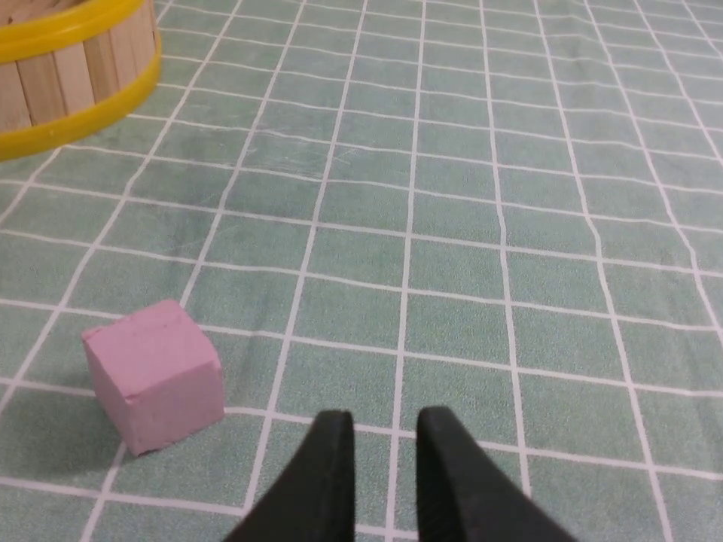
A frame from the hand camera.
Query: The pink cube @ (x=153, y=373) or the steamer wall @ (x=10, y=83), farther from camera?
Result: The steamer wall is more distant.
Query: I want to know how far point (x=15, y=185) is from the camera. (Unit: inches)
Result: About 13.9 inches from the camera.
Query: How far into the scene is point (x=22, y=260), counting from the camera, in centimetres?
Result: 31.2 centimetres from the camera.
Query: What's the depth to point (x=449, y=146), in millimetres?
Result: Roughly 423 millimetres.
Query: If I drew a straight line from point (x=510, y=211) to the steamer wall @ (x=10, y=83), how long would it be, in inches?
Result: Around 10.5 inches.
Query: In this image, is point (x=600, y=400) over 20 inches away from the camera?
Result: no
